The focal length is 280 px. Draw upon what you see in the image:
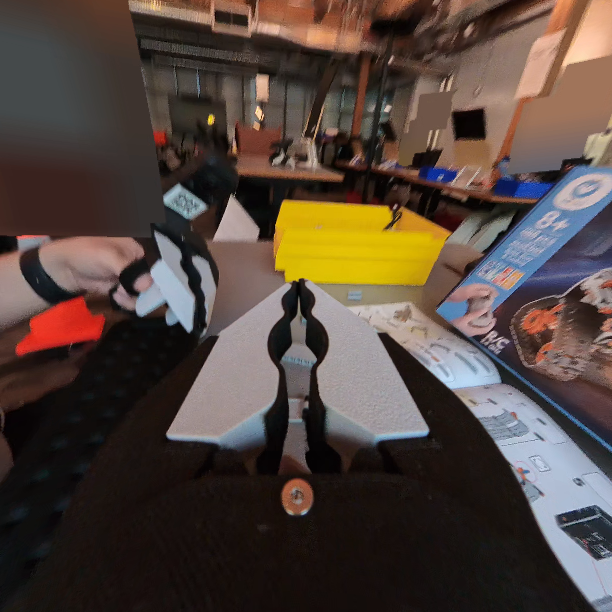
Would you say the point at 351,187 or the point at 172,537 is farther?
the point at 351,187

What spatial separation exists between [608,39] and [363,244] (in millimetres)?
7220

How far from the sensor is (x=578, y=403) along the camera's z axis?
234 mm

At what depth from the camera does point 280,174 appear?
1.509 metres

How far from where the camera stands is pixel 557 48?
2.417m

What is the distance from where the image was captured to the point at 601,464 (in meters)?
0.231

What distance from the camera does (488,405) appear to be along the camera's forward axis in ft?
0.882

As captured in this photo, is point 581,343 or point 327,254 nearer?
point 581,343

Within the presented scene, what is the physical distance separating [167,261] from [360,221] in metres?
0.504

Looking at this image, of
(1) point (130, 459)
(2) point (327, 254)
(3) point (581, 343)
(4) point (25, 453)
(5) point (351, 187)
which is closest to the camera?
(1) point (130, 459)

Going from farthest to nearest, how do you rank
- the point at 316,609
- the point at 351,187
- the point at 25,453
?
the point at 351,187
the point at 25,453
the point at 316,609

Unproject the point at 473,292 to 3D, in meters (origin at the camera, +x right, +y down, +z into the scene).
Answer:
(0.210, -0.018, 0.348)

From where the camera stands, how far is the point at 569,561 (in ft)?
0.571

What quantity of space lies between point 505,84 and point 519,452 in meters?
7.170

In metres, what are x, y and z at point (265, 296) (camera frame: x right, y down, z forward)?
(-0.065, -0.017, 0.444)

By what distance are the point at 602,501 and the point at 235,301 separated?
0.420 metres

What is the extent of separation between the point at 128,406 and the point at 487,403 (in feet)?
1.061

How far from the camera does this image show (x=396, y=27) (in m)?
2.498

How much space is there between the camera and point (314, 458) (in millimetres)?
221

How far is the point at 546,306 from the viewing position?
0.282m

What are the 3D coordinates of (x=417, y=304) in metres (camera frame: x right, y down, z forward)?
(0.183, -0.003, 0.459)

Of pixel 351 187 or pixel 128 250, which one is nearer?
pixel 128 250

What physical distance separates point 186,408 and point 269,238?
6.104ft
